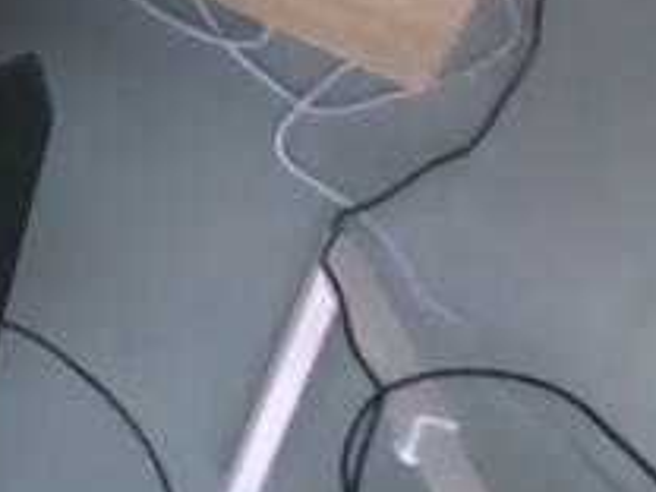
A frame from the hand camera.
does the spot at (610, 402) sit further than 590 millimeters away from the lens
Yes.
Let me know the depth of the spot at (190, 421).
Around 1159 millimeters.
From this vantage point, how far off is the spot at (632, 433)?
Around 1271 millimeters.
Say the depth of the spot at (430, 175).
Around 1094 millimeters.
